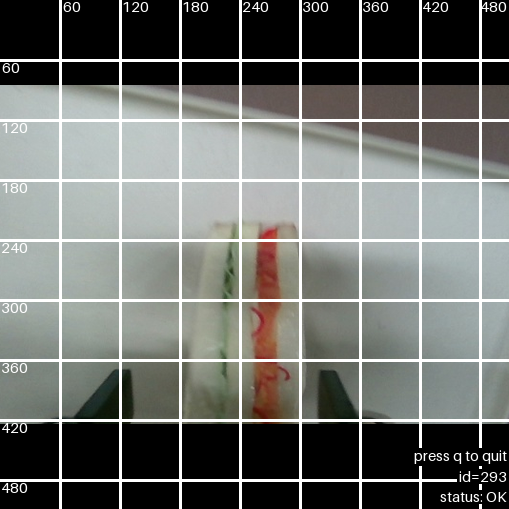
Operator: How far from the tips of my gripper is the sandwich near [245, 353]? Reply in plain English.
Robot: I'd put it at 0.9 inches.
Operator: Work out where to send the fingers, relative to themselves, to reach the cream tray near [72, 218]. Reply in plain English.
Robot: I'd say 3.4 inches left, 2.7 inches up and 2.0 inches forward.
